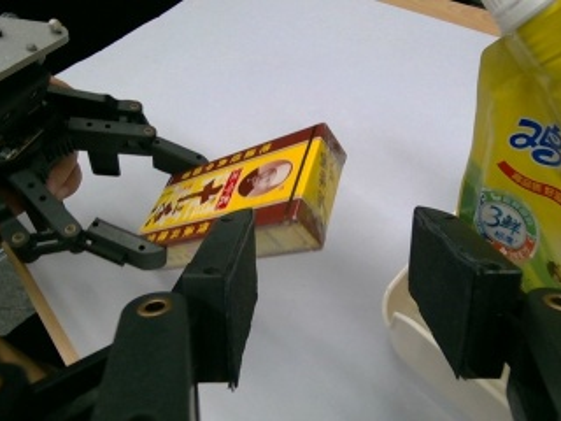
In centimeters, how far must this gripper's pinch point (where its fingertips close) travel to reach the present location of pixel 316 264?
18.6

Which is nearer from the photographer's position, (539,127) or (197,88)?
(539,127)

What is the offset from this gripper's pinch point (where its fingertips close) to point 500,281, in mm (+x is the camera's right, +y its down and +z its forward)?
(25, 6, -44)

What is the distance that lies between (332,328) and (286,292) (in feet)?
0.144

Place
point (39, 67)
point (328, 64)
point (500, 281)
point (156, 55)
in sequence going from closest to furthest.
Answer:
point (500, 281)
point (39, 67)
point (328, 64)
point (156, 55)

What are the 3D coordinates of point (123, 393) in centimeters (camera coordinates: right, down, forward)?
(-2.1, 2.4, 5.1)

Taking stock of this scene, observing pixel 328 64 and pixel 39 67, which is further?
pixel 328 64

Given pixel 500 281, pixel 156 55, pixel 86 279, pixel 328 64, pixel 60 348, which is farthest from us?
pixel 156 55

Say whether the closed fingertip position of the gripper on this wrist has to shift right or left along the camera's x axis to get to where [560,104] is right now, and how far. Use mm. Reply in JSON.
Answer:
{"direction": "right", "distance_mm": 76}

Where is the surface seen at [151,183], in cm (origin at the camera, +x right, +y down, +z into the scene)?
(-12.5, -2.7, 38.0)

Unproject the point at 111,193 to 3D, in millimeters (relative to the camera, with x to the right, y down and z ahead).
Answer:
(-165, -16, 383)

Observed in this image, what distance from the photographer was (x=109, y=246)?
201mm

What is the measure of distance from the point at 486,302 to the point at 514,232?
0.130m

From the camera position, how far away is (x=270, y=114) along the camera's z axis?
0.405 metres

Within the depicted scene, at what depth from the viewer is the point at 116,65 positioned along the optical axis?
1.718ft

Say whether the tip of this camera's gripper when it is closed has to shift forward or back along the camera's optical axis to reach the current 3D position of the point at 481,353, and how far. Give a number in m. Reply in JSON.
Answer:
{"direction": "back", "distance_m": 0.040}

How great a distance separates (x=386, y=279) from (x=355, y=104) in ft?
0.645

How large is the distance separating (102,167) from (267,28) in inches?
13.29

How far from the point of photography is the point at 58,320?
12.37 inches

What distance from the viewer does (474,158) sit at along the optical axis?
0.610 feet

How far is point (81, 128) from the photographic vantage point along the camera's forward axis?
232mm

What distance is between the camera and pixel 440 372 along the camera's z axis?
183mm

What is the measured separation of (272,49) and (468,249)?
1.485ft

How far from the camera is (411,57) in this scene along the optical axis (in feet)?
1.363

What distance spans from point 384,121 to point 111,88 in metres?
0.346

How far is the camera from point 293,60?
1.488 feet

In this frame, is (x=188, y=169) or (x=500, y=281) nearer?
(x=500, y=281)
